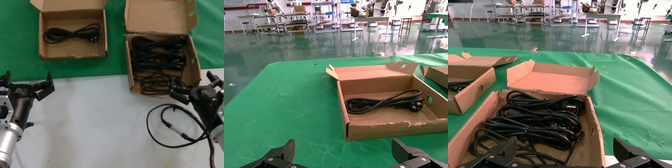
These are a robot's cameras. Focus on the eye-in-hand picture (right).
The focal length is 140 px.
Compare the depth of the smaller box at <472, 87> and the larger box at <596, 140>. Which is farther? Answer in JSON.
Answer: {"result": "smaller box"}
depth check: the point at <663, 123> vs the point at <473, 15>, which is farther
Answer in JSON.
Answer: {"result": "point at <473, 15>"}
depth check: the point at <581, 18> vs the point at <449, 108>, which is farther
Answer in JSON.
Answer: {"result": "point at <581, 18>"}
